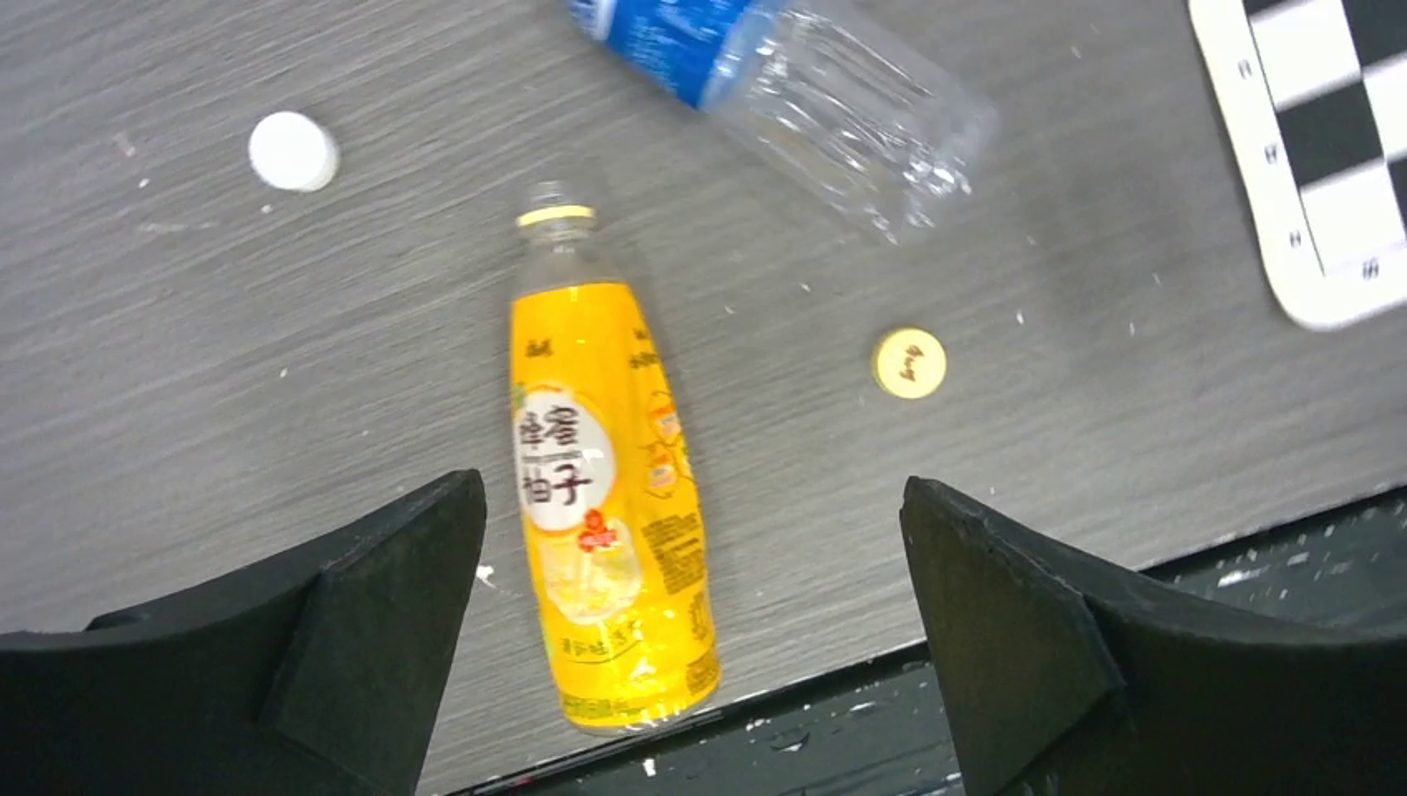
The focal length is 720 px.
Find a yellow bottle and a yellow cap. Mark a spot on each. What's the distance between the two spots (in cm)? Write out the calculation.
Yellow bottle: pixel (608, 493), depth ≈ 26.8 cm
Yellow cap: pixel (911, 357), depth ≈ 30.5 cm
Difference in the image plane ≈ 13.5 cm
Depth difference = 30.5 - 26.8 = 3.7 cm
Total distance = sqrt(difference in the image plane^2 + depth difference^2) = sqrt(13.5^2 + 3.7^2) = 14.0 cm
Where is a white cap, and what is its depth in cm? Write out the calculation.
Pixel: (296, 158)
Edge pixels: (272, 184), (312, 124)
Apparent size = sqrt((312 - 272)^2 + (184 - 124)^2) = 72 px
Physical size ≈ 3.1 cm
Distance from the camera = focal length * physical size / apparent size = 720 * 3.1 / 72 = 31.0 cm
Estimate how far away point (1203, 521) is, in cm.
32.3
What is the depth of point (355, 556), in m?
0.096
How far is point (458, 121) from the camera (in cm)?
30.9
